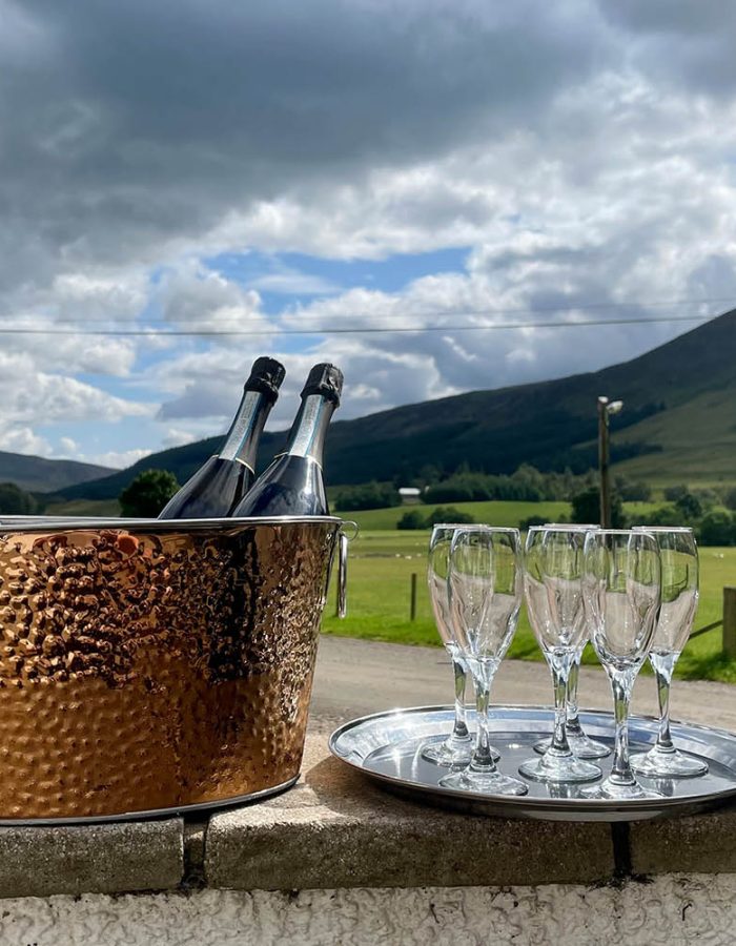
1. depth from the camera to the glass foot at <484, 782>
Roughly 103.1 cm.
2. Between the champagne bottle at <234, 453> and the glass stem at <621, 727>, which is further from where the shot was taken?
The champagne bottle.
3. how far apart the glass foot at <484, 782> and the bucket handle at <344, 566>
The distance is about 20.9 cm.
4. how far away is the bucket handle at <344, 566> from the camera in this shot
The camera is 112.9 cm from the bucket handle at <344, 566>.
